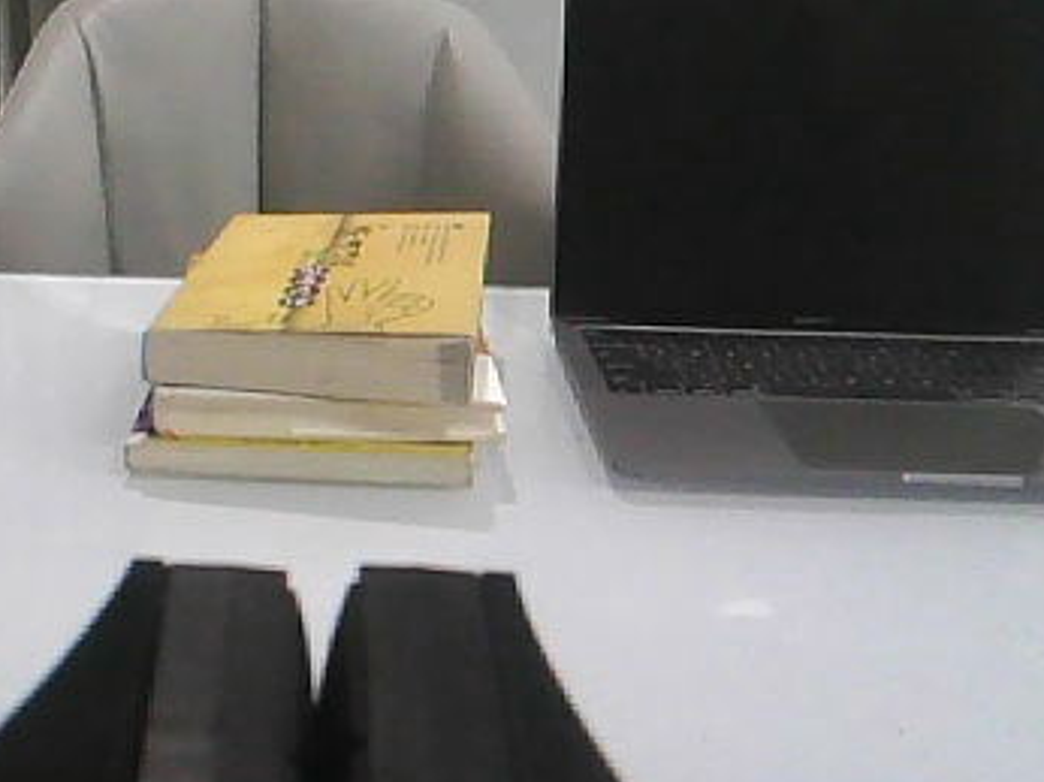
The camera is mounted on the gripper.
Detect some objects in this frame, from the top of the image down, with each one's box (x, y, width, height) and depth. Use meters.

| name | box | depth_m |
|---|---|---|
| yellow book | [145, 211, 344, 194] | 0.658 |
| yellow book | [124, 429, 353, 57] | 0.633 |

